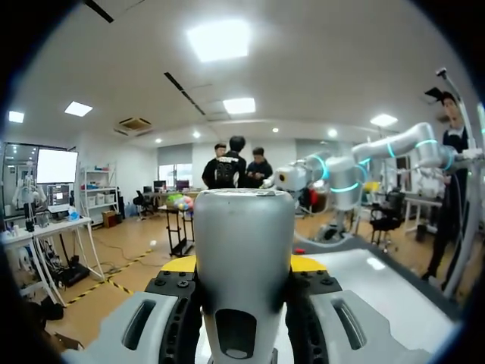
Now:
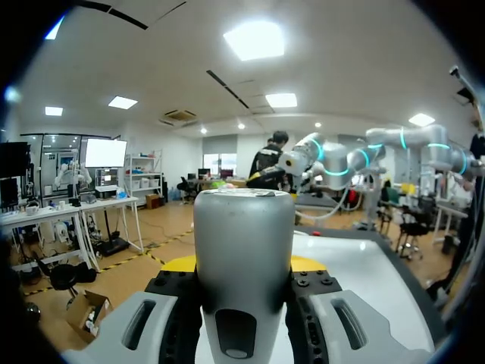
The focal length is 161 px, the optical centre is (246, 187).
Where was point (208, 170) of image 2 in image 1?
[164, 182]
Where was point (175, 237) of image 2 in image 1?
[135, 259]
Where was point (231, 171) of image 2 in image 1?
[187, 182]
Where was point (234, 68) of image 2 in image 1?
[192, 70]
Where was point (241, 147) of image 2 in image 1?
[196, 156]
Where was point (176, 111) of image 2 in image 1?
[132, 119]
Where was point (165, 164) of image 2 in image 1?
[120, 178]
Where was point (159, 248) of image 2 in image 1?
[120, 273]
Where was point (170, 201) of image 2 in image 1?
[128, 217]
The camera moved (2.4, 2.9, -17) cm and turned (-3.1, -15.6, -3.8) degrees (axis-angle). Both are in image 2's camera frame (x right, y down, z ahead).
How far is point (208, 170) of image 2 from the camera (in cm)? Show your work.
In image 1: (164, 182)
Lens distortion: too large to triangulate
Depth by eye ≈ 566.0 cm
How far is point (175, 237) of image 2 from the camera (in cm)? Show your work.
In image 1: (135, 259)
Lens distortion: too large to triangulate
Depth by eye ≈ 231.0 cm
